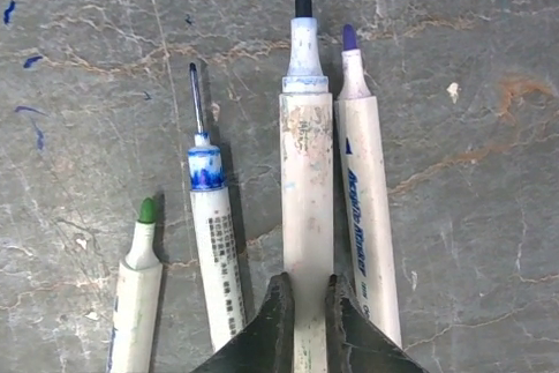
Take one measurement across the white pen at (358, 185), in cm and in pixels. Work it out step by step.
Actual span ≈ 1.2 cm
Edge pixels: (344, 187), (385, 183)
Span in the image = √((385 - 344)² + (187 - 183)²) = 41 px
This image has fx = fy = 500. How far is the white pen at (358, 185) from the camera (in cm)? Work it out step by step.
Distance = focal length × actual span / span in the image = 500 × 1.2 / 41 = 14.6 cm
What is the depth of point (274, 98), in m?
0.148
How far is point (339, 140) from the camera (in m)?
0.151
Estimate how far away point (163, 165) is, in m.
0.149
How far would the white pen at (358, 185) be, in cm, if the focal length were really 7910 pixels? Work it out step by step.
Distance = focal length × actual span / span in the image = 7910 × 1.2 / 41 = 231.5 cm
